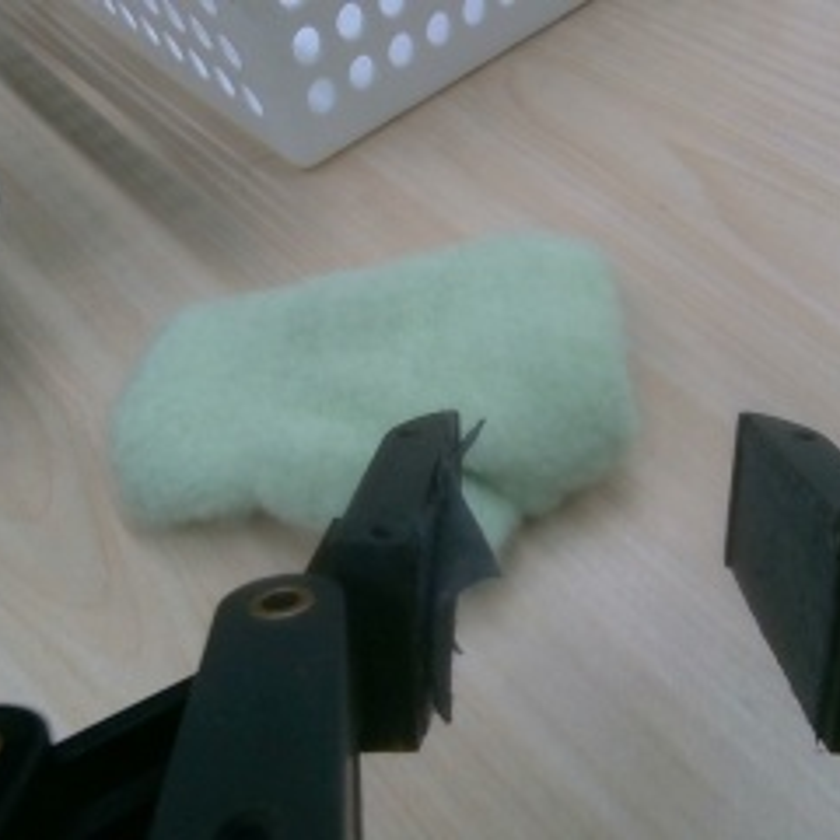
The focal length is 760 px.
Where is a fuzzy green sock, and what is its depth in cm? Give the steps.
Position in the image: (474, 327)
Opposite edges: (117, 477), (625, 362)
Size in the image = sqrt((625 - 117)^2 + (477 - 362)^2) = 521 px
Physical size ≈ 11.1 cm
Distance = focal length * physical size / size in the image = 760 * 11.1 / 521 = 16.2 cm
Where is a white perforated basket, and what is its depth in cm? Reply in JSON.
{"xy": [309, 64], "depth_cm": 21.1}
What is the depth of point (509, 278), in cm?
17.5
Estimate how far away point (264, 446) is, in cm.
15.6
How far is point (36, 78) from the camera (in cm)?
27.4
